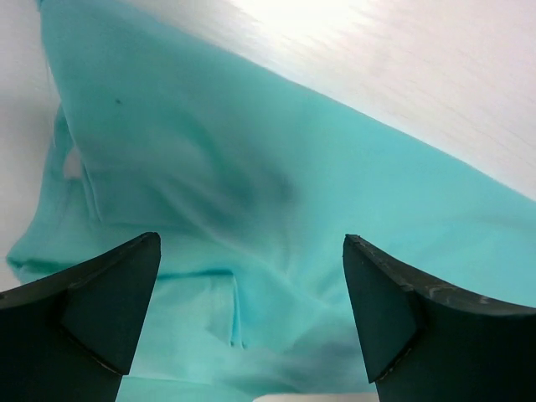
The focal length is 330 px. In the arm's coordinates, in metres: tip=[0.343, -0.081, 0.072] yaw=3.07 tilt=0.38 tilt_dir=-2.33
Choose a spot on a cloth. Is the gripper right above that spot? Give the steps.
Cloth: pixel (205, 151)
Going straight down, the gripper lands at: (227, 174)
Offset right in the image ≈ -0.011 m
Offset up in the image ≈ 0.017 m
Image right, in the arm's axes = (cos(yaw), sin(yaw)) = (cos(3.07), sin(3.07)) = (-0.997, 0.072)
Image up, in the arm's axes = (-sin(yaw), cos(yaw)) = (-0.072, -0.997)
Move = offset right × image right + offset up × image up = -0.011 × (-0.997, 0.072) + 0.017 × (-0.072, -0.997) = (0.010, -0.018) m
New position = tip + move = (0.343, -0.081) + (0.010, -0.018) = (0.353, -0.099) m
Distance to move = √(0.010² + (-0.018)²) = 0.021 m
Lined up (within 0.02 m)? 0.021 ≥ 0.02, so no
